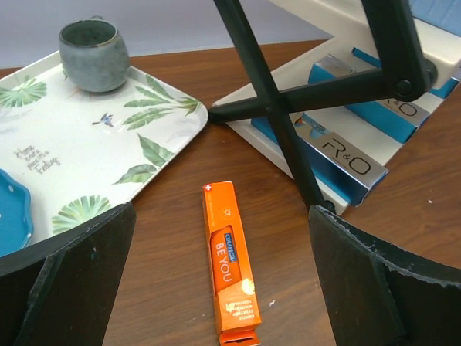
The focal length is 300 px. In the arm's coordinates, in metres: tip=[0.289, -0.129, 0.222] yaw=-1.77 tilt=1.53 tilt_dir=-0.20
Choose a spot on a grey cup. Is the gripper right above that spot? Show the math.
Grey cup: at (92, 48)
Spot straight below the gripper: (211, 315)
Offset right in the image ≈ -0.183 m
Offset up in the image ≈ 0.308 m
Image right, in the arm's axes = (cos(yaw), sin(yaw)) = (cos(-1.77), sin(-1.77)) = (-0.198, -0.980)
Image up, in the arm's axes = (-sin(yaw), cos(yaw)) = (0.980, -0.198)
Move = offset right × image right + offset up × image up = -0.183 × (-0.198, -0.980) + 0.308 × (0.980, -0.198) = (0.338, 0.118) m
New position = tip + move = (0.289, -0.129) + (0.338, 0.118) = (0.627, -0.011) m
Length of the move = √(0.338² + 0.118²) = 0.358 m
Lined up (within 0.02 m)? 0.358 ≥ 0.02, so no
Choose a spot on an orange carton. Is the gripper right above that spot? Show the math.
Orange carton: at (238, 318)
Spot straight below the gripper: (211, 315)
Offset right in the image ≈ 0.024 m
Offset up in the image ≈ -0.009 m
Image right, in the arm's axes = (cos(yaw), sin(yaw)) = (cos(-1.77), sin(-1.77)) = (-0.198, -0.980)
Image up, in the arm's axes = (-sin(yaw), cos(yaw)) = (0.980, -0.198)
Move = offset right × image right + offset up × image up = 0.024 × (-0.198, -0.980) + (-0.009) × (0.980, -0.198) = (-0.014, -0.022) m
New position = tip + move = (0.289, -0.129) + (-0.014, -0.022) = (0.275, -0.151) m
Length of the move = √((-0.014)² + (-0.022)²) = 0.026 m
Lined up (within 0.02 m)? 0.026 ≥ 0.02, so no
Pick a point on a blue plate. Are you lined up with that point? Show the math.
Blue plate: at (8, 218)
Spot straight below the gripper: (211, 315)
Offset right in the image ≈ -0.226 m
Offset up in the image ≈ 0.085 m
Image right, in the arm's axes = (cos(yaw), sin(yaw)) = (cos(-1.77), sin(-1.77)) = (-0.198, -0.980)
Image up, in the arm's axes = (-sin(yaw), cos(yaw)) = (0.980, -0.198)
Move = offset right × image right + offset up × image up = -0.226 × (-0.198, -0.980) + 0.085 × (0.980, -0.198) = (0.128, 0.205) m
New position = tip + move = (0.289, -0.129) + (0.128, 0.205) = (0.417, 0.076) m
Length of the move = √(0.128² + 0.205²) = 0.242 m
Lined up (within 0.02 m)? 0.242 ≥ 0.02, so no
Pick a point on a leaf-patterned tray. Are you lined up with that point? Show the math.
Leaf-patterned tray: at (86, 150)
Spot straight below the gripper: (211, 315)
Offset right in the image ≈ -0.181 m
Offset up in the image ≈ 0.197 m
Image right, in the arm's axes = (cos(yaw), sin(yaw)) = (cos(-1.77), sin(-1.77)) = (-0.198, -0.980)
Image up, in the arm's axes = (-sin(yaw), cos(yaw)) = (0.980, -0.198)
Move = offset right × image right + offset up × image up = -0.181 × (-0.198, -0.980) + 0.197 × (0.980, -0.198) = (0.229, 0.138) m
New position = tip + move = (0.289, -0.129) + (0.229, 0.138) = (0.518, 0.009) m
Length of the move = √(0.229² + 0.138²) = 0.267 m
Lined up (within 0.02 m)? 0.267 ≥ 0.02, so no
